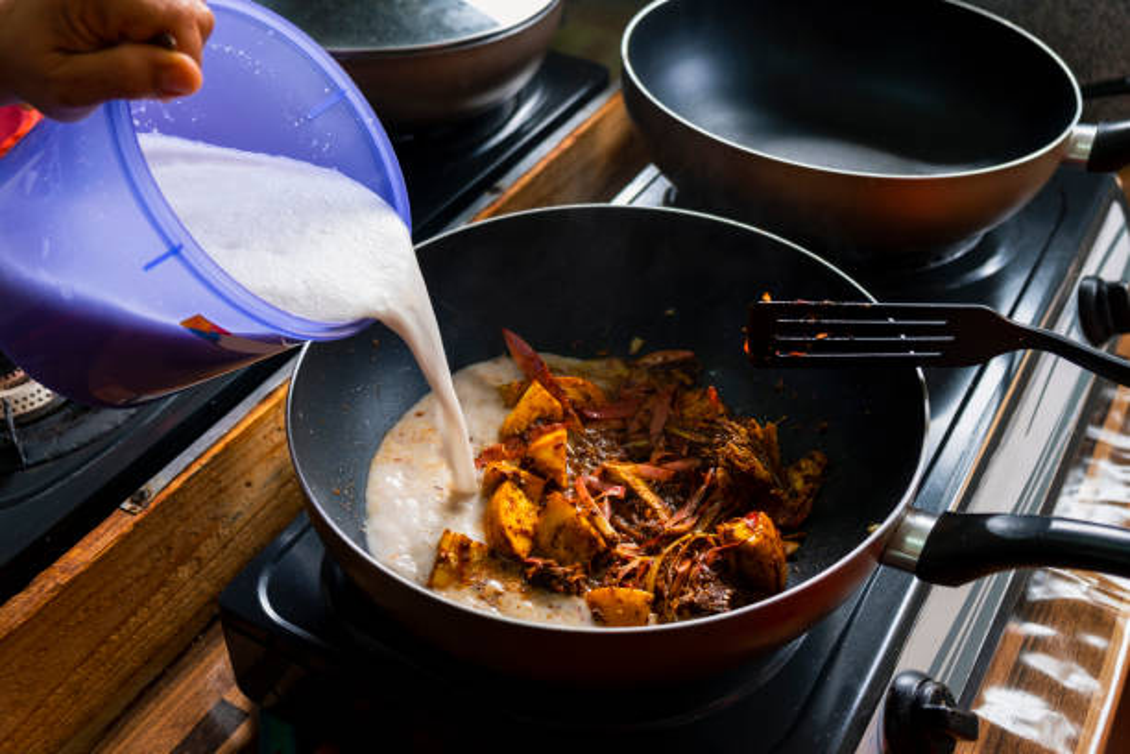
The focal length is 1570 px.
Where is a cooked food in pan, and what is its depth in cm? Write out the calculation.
Pixel: (602, 496)
Opposite edges: (370, 492), (813, 496)
Apparent size = sqrt((813 - 370)**2 + (496 - 492)**2) = 443 px
True size ~ 22.5 cm
Depth = focal length * true size / apparent size = 1570 * 22.5 / 443 = 79.7 cm
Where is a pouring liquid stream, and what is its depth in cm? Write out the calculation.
Pixel: (312, 252)
Opposite edges: (146, 133), (475, 474)
Apparent size = sqrt((475 - 146)**2 + (474 - 133)**2) = 474 px
True size ~ 20.8 cm
Depth = focal length * true size / apparent size = 1570 * 20.8 / 474 = 68.9 cm
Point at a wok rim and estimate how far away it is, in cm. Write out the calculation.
Pixel: (619, 631)
Opposite edges: (292, 464), (924, 448)
Apparent size = sqrt((924 - 292)**2 + (464 - 448)**2) = 632 px
True size ~ 26.8 cm
Depth = focal length * true size / apparent size = 1570 * 26.8 / 632 = 66.6 cm
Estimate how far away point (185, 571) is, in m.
0.804
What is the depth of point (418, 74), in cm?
91.1
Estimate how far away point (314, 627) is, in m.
0.736
